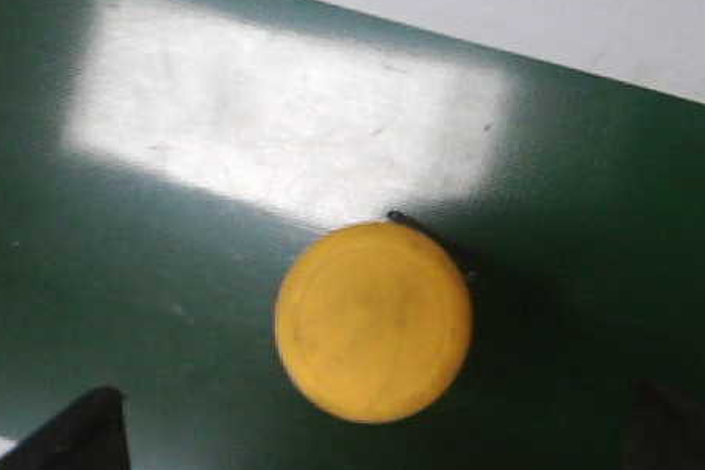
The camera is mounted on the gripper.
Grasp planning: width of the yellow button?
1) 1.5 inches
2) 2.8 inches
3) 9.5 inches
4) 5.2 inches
1
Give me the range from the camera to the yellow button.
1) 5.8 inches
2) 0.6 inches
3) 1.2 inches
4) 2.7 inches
1
